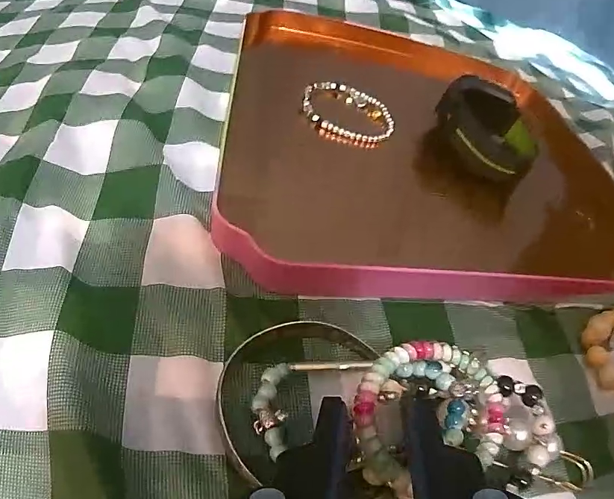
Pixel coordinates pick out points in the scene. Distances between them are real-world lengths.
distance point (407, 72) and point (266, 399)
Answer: around 28.8 centimetres
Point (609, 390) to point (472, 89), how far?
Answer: around 18.8 centimetres
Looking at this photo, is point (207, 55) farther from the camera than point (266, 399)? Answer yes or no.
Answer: yes
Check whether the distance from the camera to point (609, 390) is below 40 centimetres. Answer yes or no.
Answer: yes
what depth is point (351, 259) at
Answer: around 18.8 centimetres
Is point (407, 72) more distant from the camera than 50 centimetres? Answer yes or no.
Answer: no
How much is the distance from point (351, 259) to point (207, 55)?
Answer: around 18.1 centimetres
